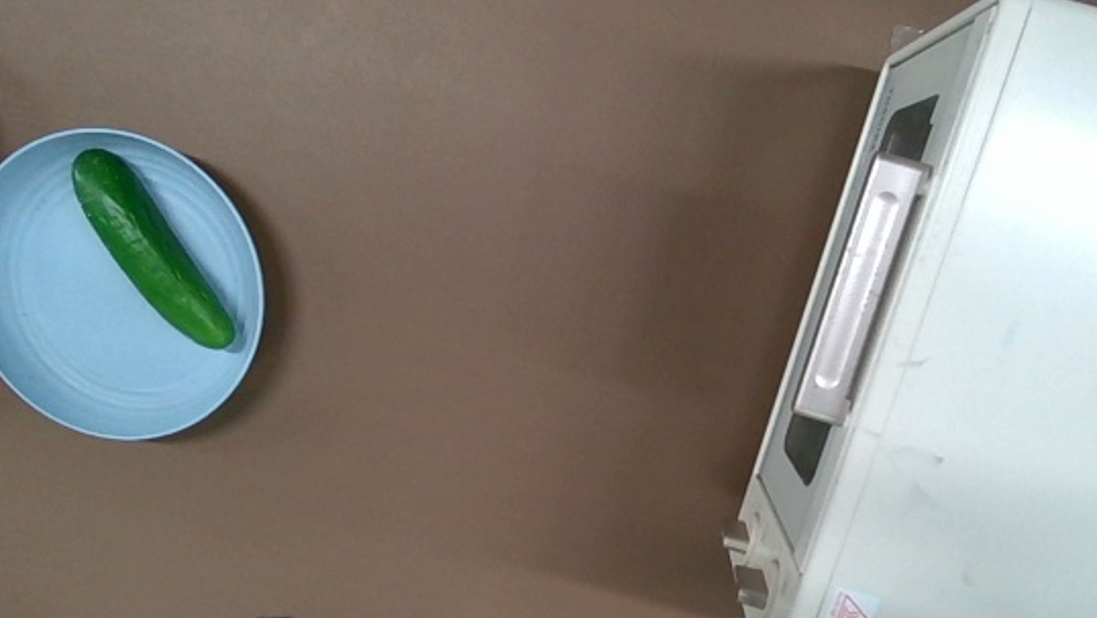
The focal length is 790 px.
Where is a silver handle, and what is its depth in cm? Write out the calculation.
Pixel: (894, 184)
Edges: (816, 419), (903, 160)
Size in the image = √((903 − 816)² + (419 − 160)²) = 273 px
True size ≈ 13.4 cm
Distance = focal length × true size / size in the image = 790 × 13.4 / 273 = 38.8 cm
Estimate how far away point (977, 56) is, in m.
0.357
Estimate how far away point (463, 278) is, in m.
0.583
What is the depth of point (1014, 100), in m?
0.355
